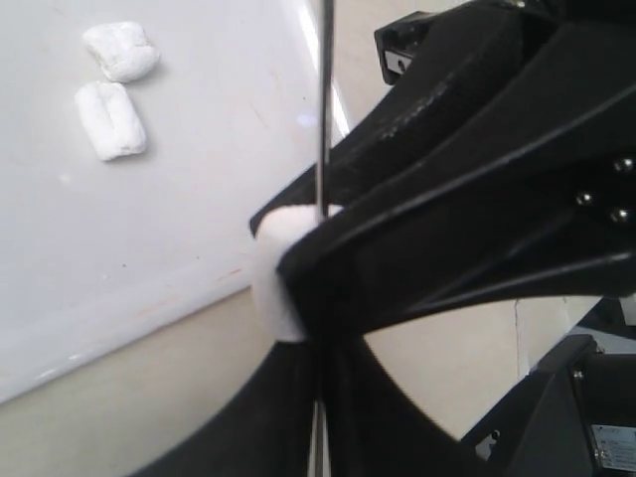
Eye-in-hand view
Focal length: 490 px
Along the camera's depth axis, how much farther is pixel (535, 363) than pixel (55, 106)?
About 8.7 inches.

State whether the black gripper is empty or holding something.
Holding something

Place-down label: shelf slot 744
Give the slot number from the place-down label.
Slot 744

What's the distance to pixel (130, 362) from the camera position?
About 6.7 inches.

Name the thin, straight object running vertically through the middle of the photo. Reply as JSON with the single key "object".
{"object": "skewer"}

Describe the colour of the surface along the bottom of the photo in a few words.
Beige or light tan

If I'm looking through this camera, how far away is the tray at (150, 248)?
About 7.2 inches.

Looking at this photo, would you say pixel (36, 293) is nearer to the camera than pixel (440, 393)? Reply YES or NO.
YES.

